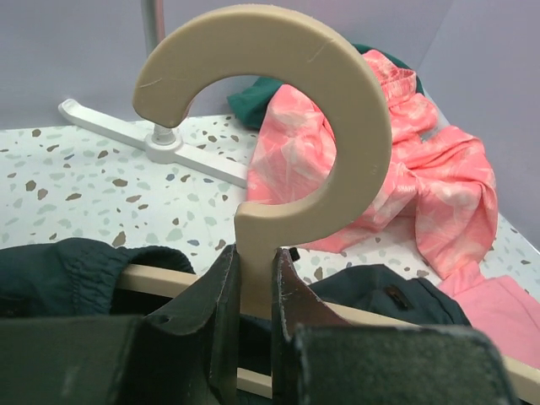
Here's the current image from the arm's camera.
### Can you see whether the spot at 80,46 or the spot at 440,103 is farther from the camera?
the spot at 440,103

### From the camera, how far is the spot at 294,292?
around 9.6 cm

### Could you figure out which of the spot at 272,256 and the spot at 459,121 is farther away?
the spot at 459,121

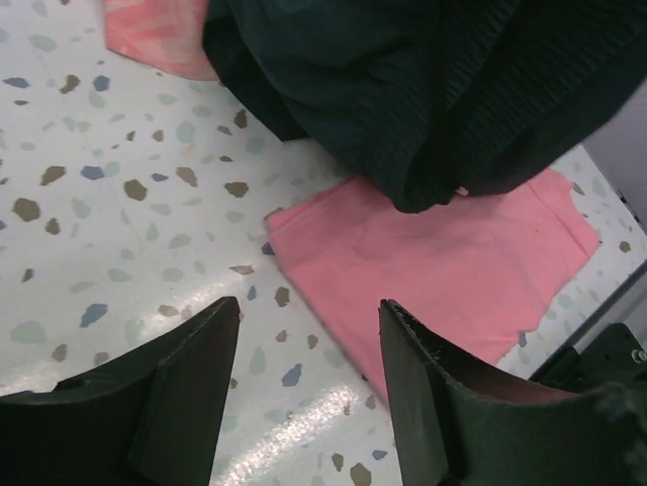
### From the camera, how far is the spot at 225,83?
around 35.5 cm

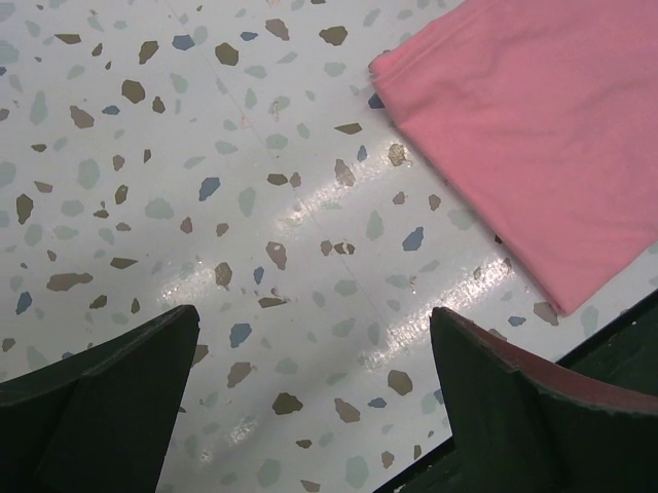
### From the camera, how far is the spot at 615,256?
around 26.7 cm

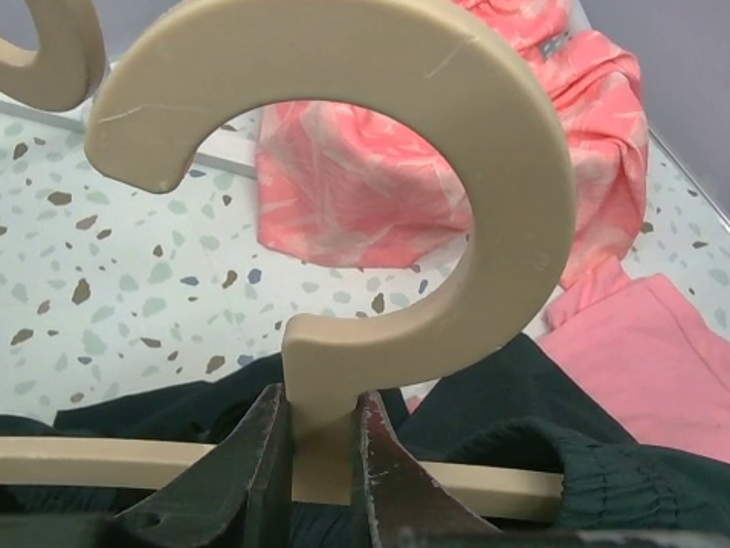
### From the camera, how far is the spot at 318,22?
around 7.9 cm

